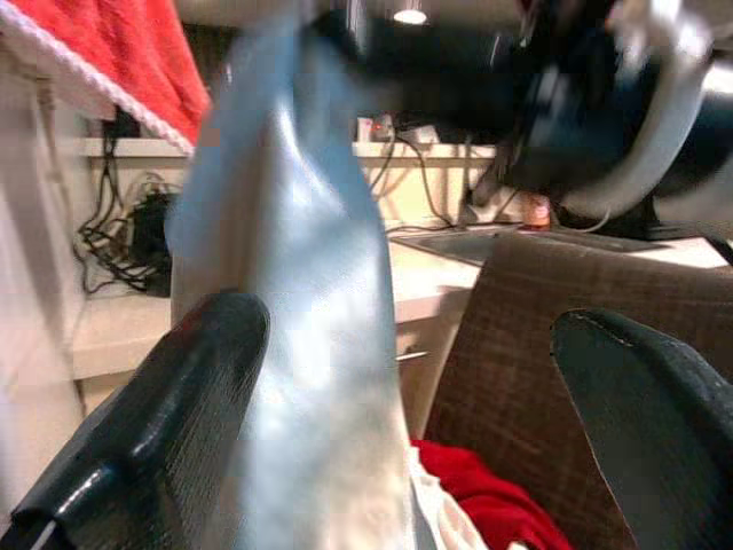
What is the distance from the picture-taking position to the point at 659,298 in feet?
1.586

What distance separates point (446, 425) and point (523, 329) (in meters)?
0.187

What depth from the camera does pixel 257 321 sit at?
0.305 ft

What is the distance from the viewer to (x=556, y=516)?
1.699 feet

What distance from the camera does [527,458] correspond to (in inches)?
21.89

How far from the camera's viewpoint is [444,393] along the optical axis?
678 millimetres

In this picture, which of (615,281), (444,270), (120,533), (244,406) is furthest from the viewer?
(444,270)

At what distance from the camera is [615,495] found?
0.078m

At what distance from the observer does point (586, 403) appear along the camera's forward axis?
0.090 m

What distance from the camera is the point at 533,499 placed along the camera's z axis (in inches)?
21.26

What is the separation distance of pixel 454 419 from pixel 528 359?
149mm

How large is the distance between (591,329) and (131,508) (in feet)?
0.264

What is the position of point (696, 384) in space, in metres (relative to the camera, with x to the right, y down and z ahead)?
(0.047, 0.016, 0.066)

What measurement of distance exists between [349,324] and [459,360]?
1.812 feet

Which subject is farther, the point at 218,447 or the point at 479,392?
the point at 479,392

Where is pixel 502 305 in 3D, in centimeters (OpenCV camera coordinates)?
(17.6, 4.1, 62.0)

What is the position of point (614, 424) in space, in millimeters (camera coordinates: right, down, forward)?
(43, 26, 81)

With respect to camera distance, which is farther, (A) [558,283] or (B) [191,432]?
(A) [558,283]

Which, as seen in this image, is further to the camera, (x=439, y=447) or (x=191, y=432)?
(x=439, y=447)

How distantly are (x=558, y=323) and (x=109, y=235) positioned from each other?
0.802m

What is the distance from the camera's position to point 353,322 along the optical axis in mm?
141

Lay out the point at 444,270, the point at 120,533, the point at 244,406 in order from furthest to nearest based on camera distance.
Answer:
the point at 444,270
the point at 244,406
the point at 120,533

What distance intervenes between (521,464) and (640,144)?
0.512 metres
